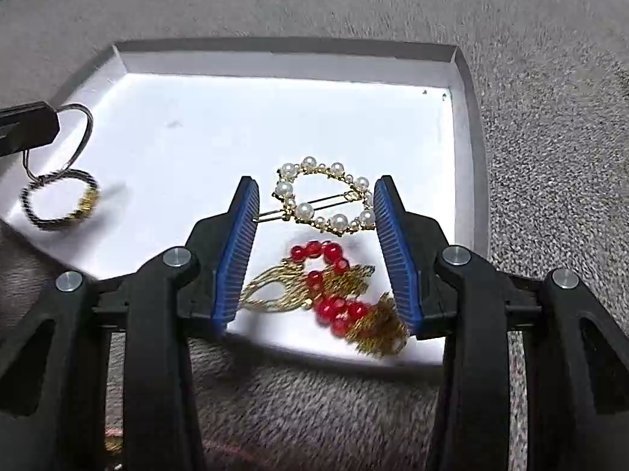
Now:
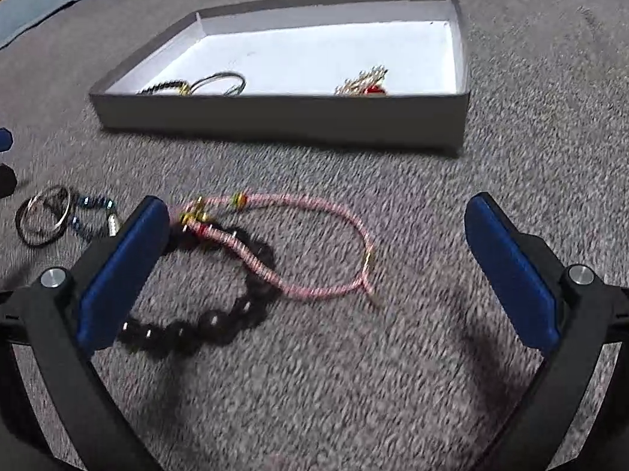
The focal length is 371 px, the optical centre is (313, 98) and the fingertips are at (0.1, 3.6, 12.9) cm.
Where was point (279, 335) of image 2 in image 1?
out of view
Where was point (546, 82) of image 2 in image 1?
[575, 224]
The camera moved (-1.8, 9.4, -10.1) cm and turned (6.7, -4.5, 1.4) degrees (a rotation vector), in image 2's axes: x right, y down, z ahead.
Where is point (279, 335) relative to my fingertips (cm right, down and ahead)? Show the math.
Same point in image 1: out of view, so can't triangulate
Depth ≈ 12.2 cm
Right of the camera ≈ -1.3 cm
Down from the camera ≈ 9.2 cm
Offset = (right, down, depth) − fingertips = (-1.3, 9.2, 12.2) − (0.1, 3.6, 12.9) = (-1.4, 5.6, -0.7) cm
Would the fingertips close on that exact spot? no
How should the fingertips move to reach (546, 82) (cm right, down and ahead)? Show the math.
Same point in image 1: (575, 224)
Lens distortion: too large to triangulate
Depth ≈ 23.4 cm
Right of the camera ≈ 17.2 cm
Down from the camera ≈ -1.1 cm
Offset = (right, down, depth) − fingertips = (17.2, -1.1, 23.4) − (0.1, 3.6, 12.9) = (17.1, -4.7, 10.5) cm
Would the fingertips close on that exact spot? no
